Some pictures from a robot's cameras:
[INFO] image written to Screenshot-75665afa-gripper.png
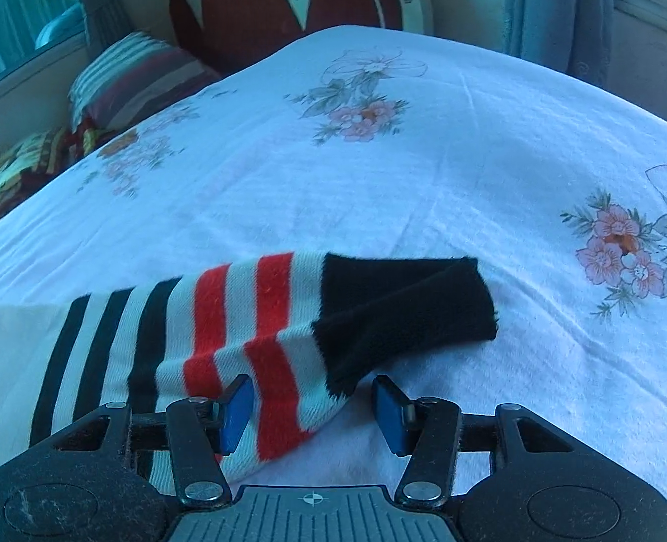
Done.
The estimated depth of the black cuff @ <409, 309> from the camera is 6.3 inches.
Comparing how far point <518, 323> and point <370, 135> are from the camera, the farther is point <370, 135>.
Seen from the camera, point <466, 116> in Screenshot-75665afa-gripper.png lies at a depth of 10.6 inches.
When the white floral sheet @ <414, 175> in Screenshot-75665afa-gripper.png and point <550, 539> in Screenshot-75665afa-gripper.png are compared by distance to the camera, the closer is point <550, 539> in Screenshot-75665afa-gripper.png.
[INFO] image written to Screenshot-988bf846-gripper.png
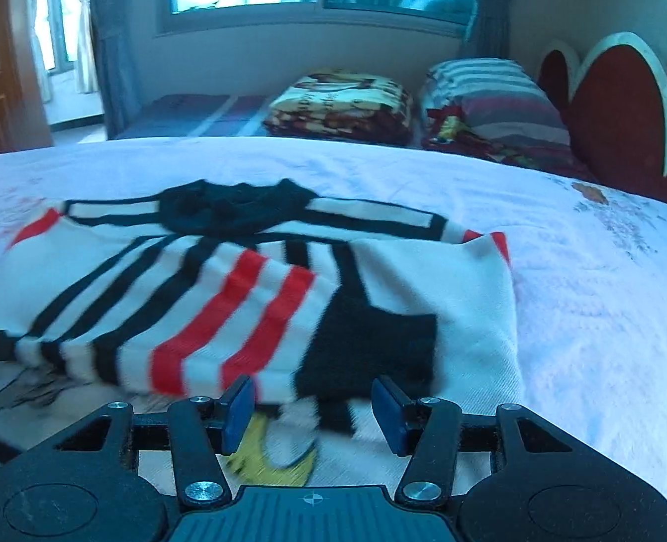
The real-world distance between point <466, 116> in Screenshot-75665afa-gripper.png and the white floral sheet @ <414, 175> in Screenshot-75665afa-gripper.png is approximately 3.2 inches.
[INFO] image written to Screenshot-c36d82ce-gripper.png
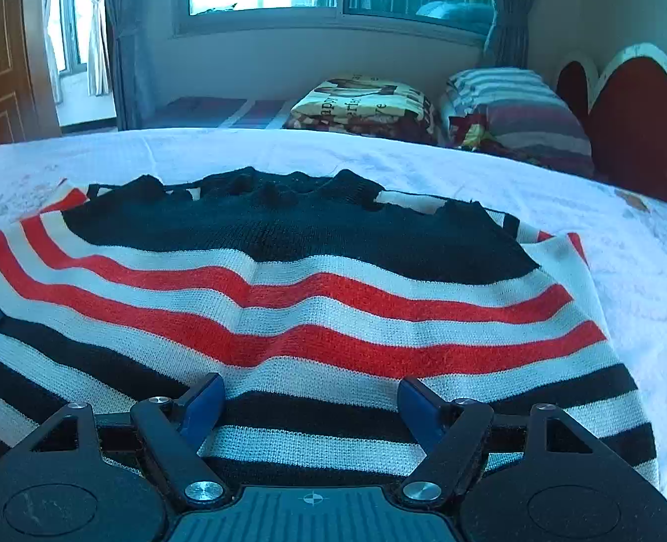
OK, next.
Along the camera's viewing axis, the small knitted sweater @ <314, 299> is 7.0 inches out.
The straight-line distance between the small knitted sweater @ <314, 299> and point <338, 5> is 74.1 inches.
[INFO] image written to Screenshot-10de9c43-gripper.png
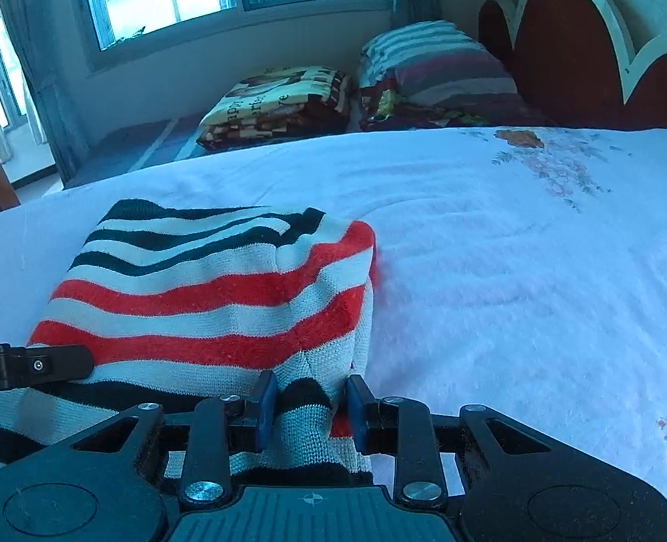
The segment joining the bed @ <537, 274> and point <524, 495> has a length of 8.5 inches.
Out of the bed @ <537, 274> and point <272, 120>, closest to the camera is the bed @ <537, 274>.
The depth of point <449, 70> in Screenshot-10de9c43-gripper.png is 41.1 inches.
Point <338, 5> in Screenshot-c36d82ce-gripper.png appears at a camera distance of 59.1 inches.
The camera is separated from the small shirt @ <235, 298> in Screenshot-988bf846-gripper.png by 9.4 inches.
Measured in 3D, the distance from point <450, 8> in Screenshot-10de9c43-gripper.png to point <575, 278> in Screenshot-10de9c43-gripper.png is 71.0 inches.
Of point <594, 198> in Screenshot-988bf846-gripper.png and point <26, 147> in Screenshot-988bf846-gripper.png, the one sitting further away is point <26, 147> in Screenshot-988bf846-gripper.png.
